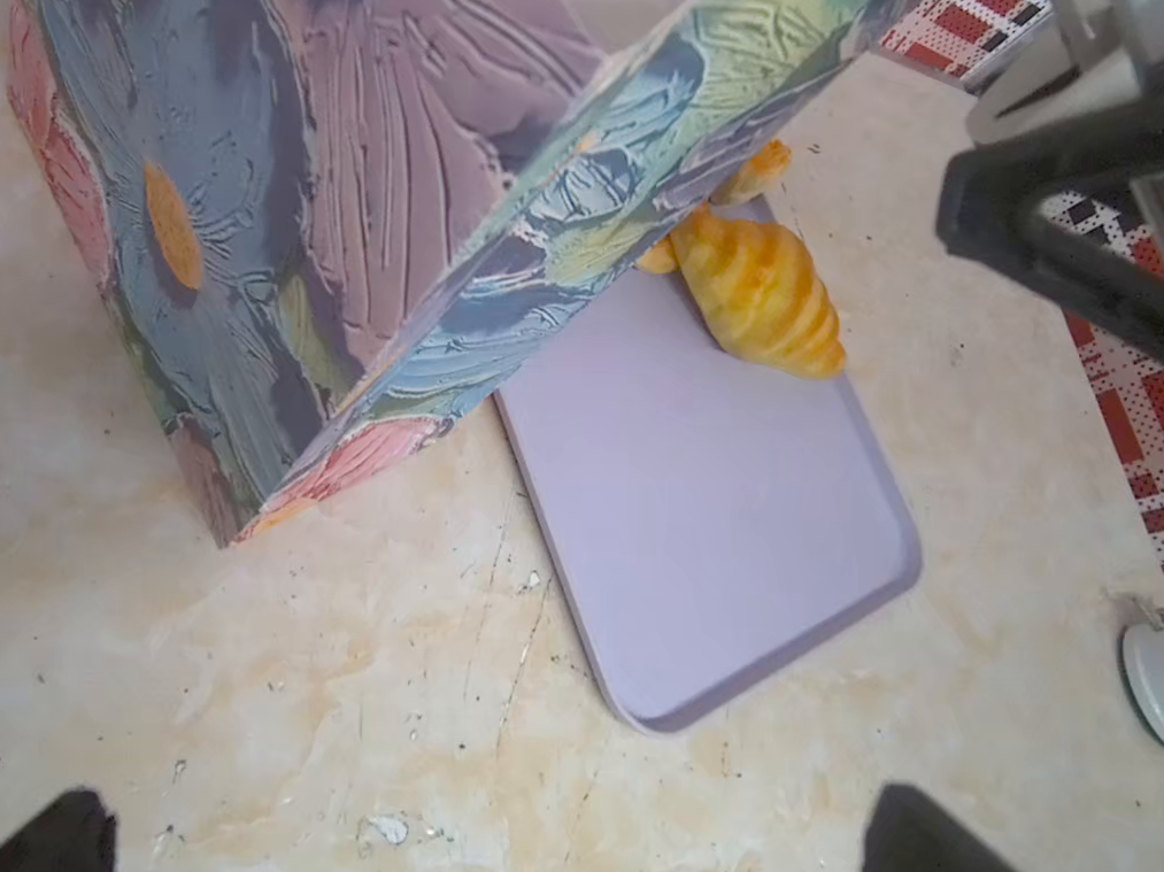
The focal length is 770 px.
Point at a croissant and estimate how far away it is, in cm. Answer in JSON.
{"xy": [744, 264], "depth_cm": 44.3}
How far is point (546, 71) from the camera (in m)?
0.107
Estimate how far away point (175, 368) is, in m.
0.282
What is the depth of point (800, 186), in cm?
59.8
